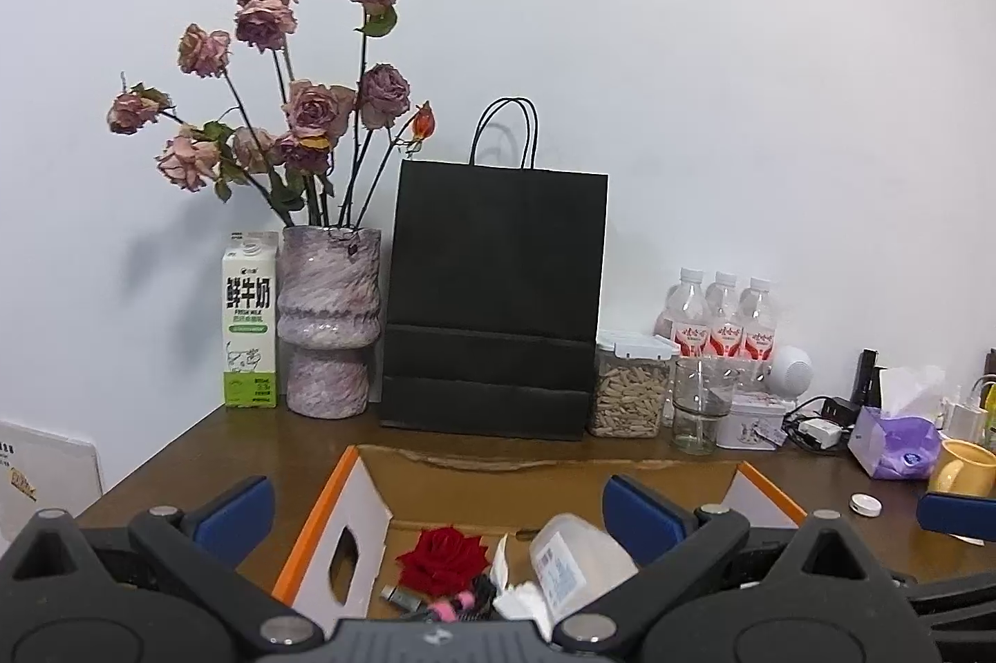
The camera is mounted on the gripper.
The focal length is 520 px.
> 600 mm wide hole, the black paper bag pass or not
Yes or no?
yes
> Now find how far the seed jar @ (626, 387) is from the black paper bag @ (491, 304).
roughly 200 mm
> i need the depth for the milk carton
roughly 641 mm
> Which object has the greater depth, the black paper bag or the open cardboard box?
the black paper bag
